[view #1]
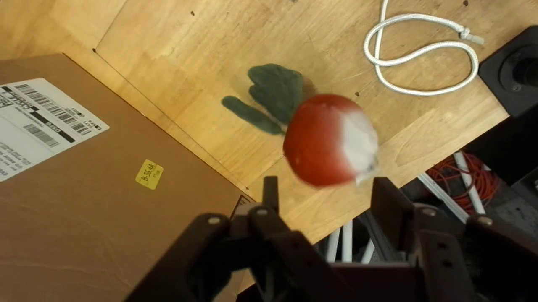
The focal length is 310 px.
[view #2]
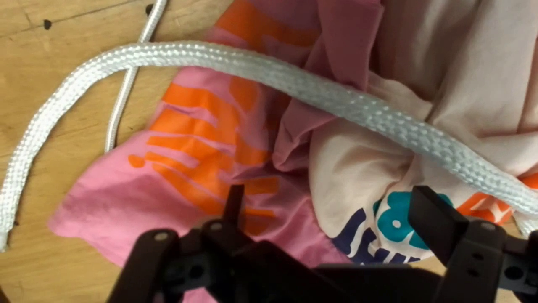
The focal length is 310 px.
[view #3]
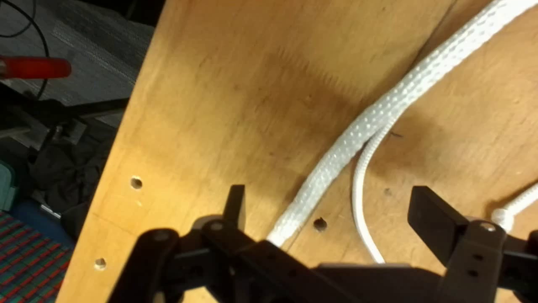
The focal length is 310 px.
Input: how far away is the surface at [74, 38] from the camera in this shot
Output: 1178 mm, roughly.
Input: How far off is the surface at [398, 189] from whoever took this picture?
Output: Roughly 196 mm from the viewpoint.
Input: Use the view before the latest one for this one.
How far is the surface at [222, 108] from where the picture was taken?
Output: The camera is 194 mm from the surface at [222, 108].
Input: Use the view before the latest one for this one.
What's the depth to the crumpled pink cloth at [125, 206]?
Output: I'd say 220 mm.
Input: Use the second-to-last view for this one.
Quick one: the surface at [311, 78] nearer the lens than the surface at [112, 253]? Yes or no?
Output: Yes.
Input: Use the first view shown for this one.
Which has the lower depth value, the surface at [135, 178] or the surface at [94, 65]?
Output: The surface at [135, 178], by the look of it.
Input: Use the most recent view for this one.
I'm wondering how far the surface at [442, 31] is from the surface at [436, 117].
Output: Somewhere around 47 mm.
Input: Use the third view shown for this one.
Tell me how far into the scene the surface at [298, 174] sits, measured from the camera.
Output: I'd say 202 mm.
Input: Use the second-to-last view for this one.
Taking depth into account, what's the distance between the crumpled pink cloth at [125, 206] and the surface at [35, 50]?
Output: Roughly 121 mm.
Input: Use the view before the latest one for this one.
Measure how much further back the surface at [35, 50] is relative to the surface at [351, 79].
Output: Around 71 mm, I think.
